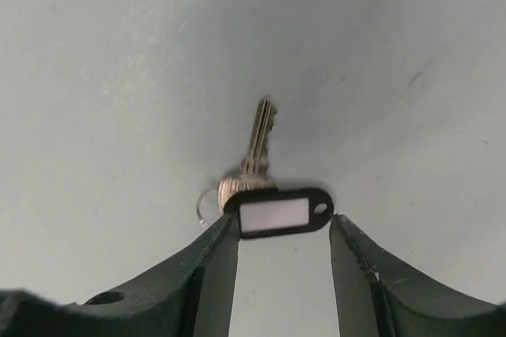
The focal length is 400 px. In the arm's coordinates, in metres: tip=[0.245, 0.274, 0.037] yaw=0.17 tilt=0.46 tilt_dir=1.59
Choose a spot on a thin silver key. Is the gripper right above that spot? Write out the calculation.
Thin silver key: at (254, 172)
Going straight down, the gripper lands at: (280, 191)
Error right in the image ≈ -0.011 m
Error up in the image ≈ 0.008 m
Image right, in the arm's axes = (cos(yaw), sin(yaw)) = (cos(0.17), sin(0.17)) = (0.986, 0.169)
Image up, in the arm's axes = (-sin(yaw), cos(yaw)) = (-0.169, 0.986)
Move = error right × image right + error up × image up = -0.011 × (0.986, 0.169) + 0.008 × (-0.169, 0.986) = (-0.012, 0.006) m
Goal = tip + move = (0.245, 0.274) + (-0.012, 0.006) = (0.233, 0.280) m
Distance to move = √((-0.012)² + 0.006²) = 0.013 m
Lined up (within 0.02 m)? 0.013 < 0.02, so yes
